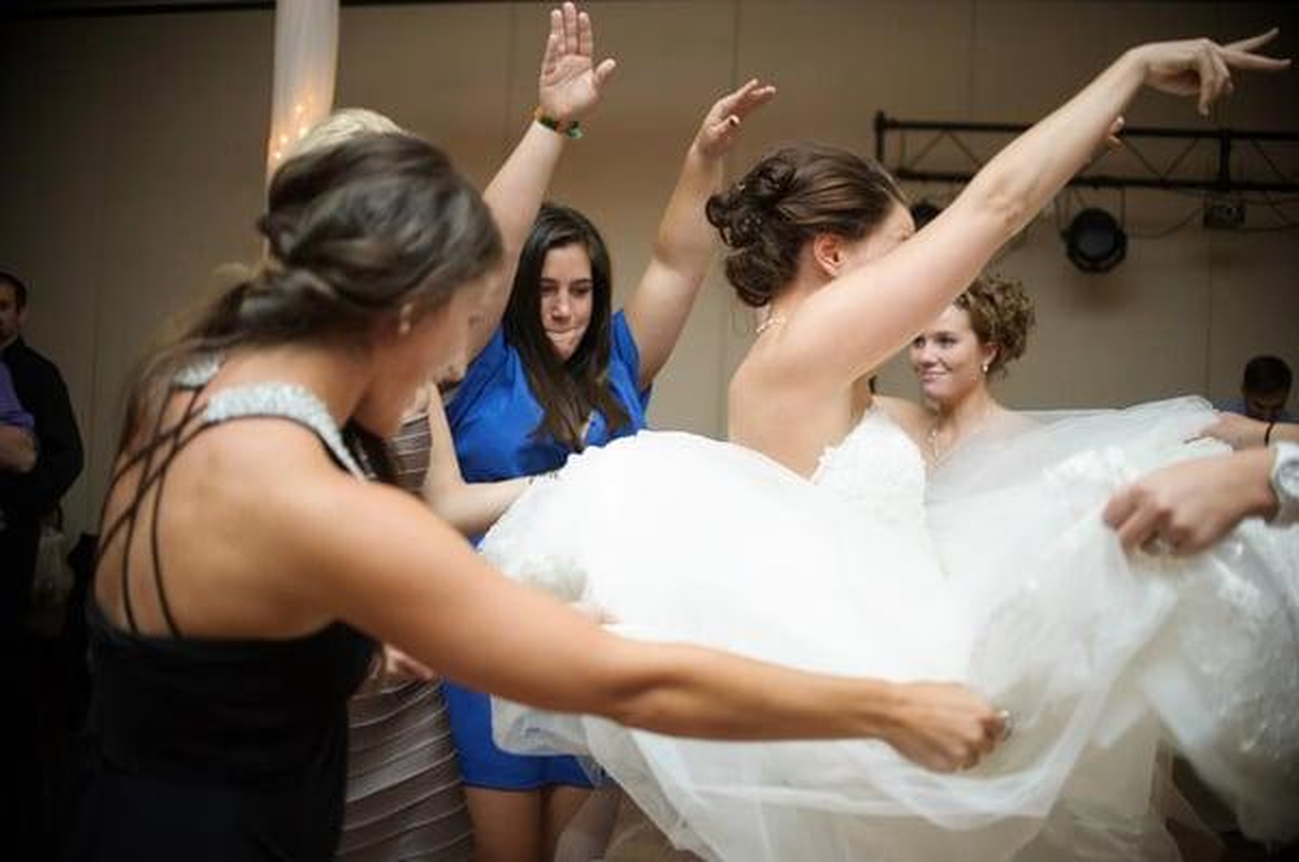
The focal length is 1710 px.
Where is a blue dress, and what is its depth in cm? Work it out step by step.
Position in the image: (514, 455)
Opposite edges: (492, 789), (501, 330)
Apparent size = √((501 − 492)² + (789 − 330)²) = 459 px
True size ≈ 75.0 cm
Distance from the camera = focal length × true size / apparent size = 1710 × 75.0 / 459 = 279.4 cm
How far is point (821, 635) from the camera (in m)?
2.003
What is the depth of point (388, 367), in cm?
189.7
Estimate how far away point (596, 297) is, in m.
2.977
